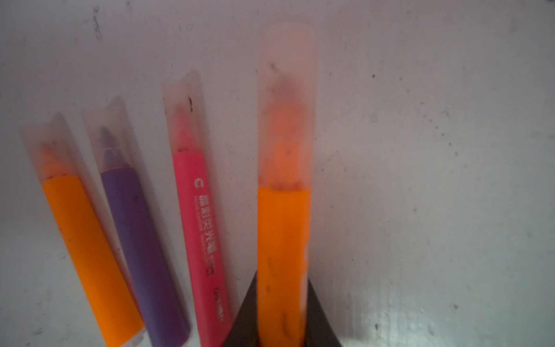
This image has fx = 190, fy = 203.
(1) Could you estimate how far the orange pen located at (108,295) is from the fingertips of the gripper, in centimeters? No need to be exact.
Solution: The orange pen located at (108,295) is 9 cm away.
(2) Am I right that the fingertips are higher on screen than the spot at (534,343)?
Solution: Yes.
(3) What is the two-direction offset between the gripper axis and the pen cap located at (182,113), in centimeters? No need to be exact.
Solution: To line the gripper up with the pen cap located at (182,113) in its own frame, it should move 5 cm to the left and 7 cm up.
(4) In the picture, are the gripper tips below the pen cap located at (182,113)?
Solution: Yes.
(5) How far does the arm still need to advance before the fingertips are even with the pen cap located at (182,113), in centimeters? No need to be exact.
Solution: Something like 4 cm.
